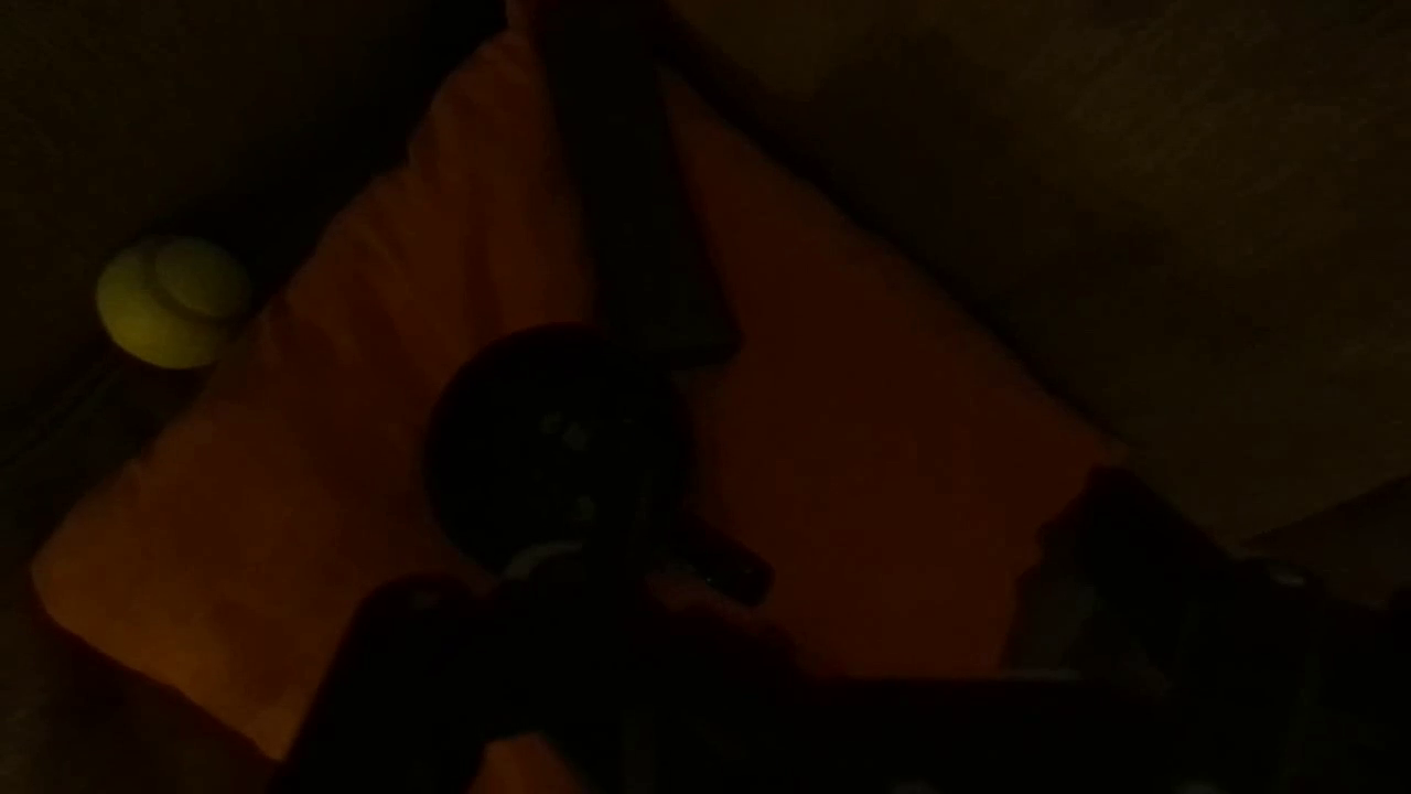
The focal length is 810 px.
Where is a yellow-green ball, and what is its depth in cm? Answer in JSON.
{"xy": [173, 285], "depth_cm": 38.1}
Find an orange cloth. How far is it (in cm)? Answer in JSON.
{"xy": [894, 464], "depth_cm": 40.0}
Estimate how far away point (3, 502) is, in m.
0.352
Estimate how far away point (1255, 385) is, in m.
0.425
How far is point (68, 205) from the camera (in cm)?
34.7
